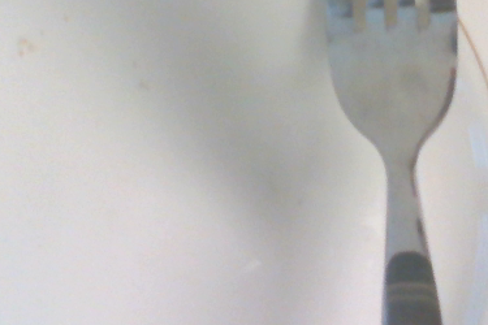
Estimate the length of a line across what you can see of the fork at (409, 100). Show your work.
Real size ≈ 2.3 cm
Opposite edges: (338, 100), (450, 100)
Size in pixels = 450 − 338 = 112 px
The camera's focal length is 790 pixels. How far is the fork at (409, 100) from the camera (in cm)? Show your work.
Depth = focal length × real size / size in pixels = 790 × 2.3 / 112 = 16.2 cm
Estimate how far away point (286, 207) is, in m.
0.175
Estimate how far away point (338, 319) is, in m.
0.178
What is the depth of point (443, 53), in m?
0.166
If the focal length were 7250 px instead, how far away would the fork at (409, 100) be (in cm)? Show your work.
Depth = focal length × real size / size in pixels = 7250 × 2.3 / 112 = 148.9 cm
